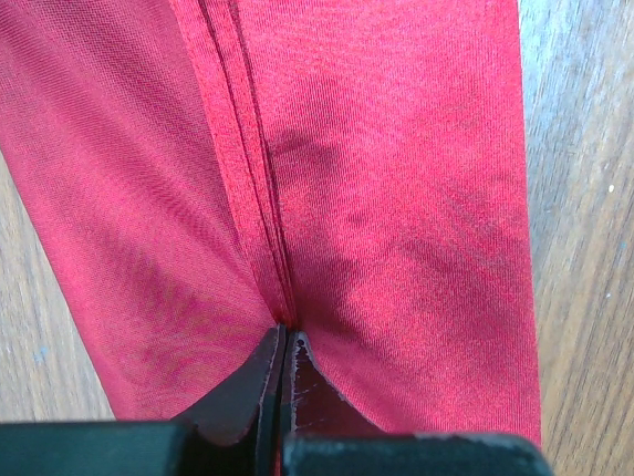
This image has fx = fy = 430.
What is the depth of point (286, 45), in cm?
11.9
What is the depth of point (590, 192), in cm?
12.9
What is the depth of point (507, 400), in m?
0.148
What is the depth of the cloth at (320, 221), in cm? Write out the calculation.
Real size: about 16.0 cm
Opposite edges: (33, 221), (527, 221)
Size in the image = 527 - 33 = 494 px
Distance from the camera = focal length * real size / size in the image = 430 * 16.0 / 494 = 13.9 cm
